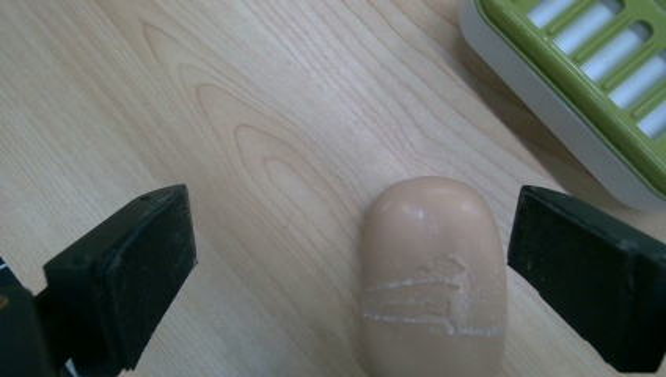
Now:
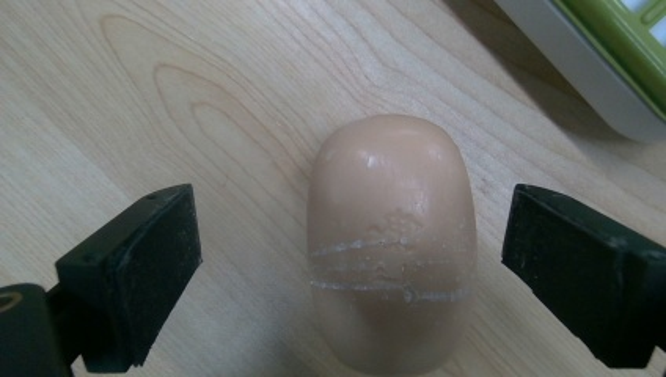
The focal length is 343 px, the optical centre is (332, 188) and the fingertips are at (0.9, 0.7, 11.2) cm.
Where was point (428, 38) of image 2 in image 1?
[461, 117]
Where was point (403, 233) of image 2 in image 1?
[447, 274]
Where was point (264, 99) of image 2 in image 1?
[325, 158]
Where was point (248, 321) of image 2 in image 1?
[298, 352]
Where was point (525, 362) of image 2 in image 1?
out of view
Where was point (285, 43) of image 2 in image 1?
[345, 114]
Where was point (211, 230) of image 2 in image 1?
[270, 265]
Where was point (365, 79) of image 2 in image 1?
[410, 146]
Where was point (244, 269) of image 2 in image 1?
[297, 302]
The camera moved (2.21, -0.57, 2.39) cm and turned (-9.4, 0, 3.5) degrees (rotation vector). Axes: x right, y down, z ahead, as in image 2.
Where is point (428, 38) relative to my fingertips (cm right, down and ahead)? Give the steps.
Match in image 1: (461, 117)
Lens distortion: small
Without the rotation = (461, 117) rotated by (9.4, 0, -3.5) degrees = (461, 47)
Disparity in x = 461 − 428 = 33 px
Pixels from centre = 461 − 332 = 129 px
Depth = (focal length × move right − pixels from centre × move ahead) / disparity = (343 × 2.21 − 129 × 2.39) / 33 = (758.03 − 308.31) / 33 = 449.72 / 33 = 13.6 cm
Right of the camera = (x − centre x) × depth / focal length = (428 − 332) × 13.6 / 343 = 3.8 cm
Down from the camera = (y − centre y) × depth / focal length = (38 − 188) × 13.6 / 343 = -5.9 cm
Offset = (right, down, depth) − fingertips = (3.8, -5.9, 13.6) − (0.9, 0.7, 11.2) = (2.9, -6.6, 2.4) cm
Between the fingers? no
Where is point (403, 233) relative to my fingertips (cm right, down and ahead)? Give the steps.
Match in image 1: (447, 274)
Lens distortion: small
Without the rotation = (447, 274) rotated by (9.4, 0, -3.5) degrees = (447, 209)
Disparity in x = 447 − 403 = 44 px
Pixels from centre = 447 − 332 = 115 px
Depth = (focal length × move right − pixels from centre × move ahead) / disparity = (343 × 2.21 − 115 × 2.39) / 44 = (758.03 − 274.85) / 44 = 483.18 / 44 = 11.0 cm
Right of the camera = (x − centre x) × depth / focal length = (403 − 332) × 11.0 / 343 = 2.3 cm
Down from the camera = (y − centre y) × depth / focal length = (233 − 188) × 11.0 / 343 = 1.4 cm
Offset = (right, down, depth) − fingertips = (2.3, 1.4, 11.0) − (0.9, 0.7, 11.2) = (1.4, 0.7, -0.2) cm
Between the fingers? yes
